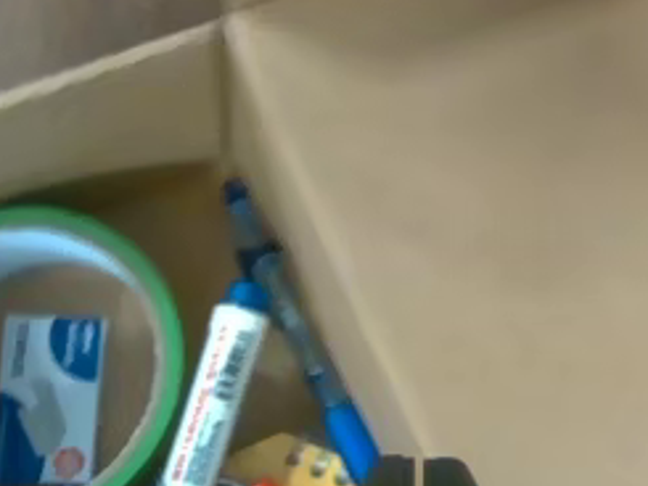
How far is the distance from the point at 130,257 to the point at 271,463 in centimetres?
8.0

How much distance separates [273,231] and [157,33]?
90 millimetres

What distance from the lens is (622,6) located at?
23.2 cm

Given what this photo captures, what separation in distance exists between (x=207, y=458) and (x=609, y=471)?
111 millimetres

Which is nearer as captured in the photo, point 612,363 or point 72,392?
point 612,363

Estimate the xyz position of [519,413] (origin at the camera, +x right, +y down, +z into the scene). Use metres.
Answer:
(0.048, 0.041, 0.208)

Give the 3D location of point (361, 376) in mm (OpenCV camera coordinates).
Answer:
(11, 37, 247)

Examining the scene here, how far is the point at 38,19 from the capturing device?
0.33 metres

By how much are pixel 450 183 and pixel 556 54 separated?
4.9cm

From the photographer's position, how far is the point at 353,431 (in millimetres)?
275

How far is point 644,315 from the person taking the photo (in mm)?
215

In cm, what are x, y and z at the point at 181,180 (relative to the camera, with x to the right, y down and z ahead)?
(-4.9, -2.3, 31.3)

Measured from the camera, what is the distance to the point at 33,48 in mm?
322

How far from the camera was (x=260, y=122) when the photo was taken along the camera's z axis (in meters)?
0.23

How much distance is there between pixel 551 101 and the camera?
22.5 centimetres

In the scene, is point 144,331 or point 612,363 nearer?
point 612,363

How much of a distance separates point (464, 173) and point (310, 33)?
2.14 inches

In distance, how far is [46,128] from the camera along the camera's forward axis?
0.766 ft

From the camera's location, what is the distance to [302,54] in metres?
0.22

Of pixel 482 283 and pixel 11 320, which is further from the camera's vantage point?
pixel 11 320
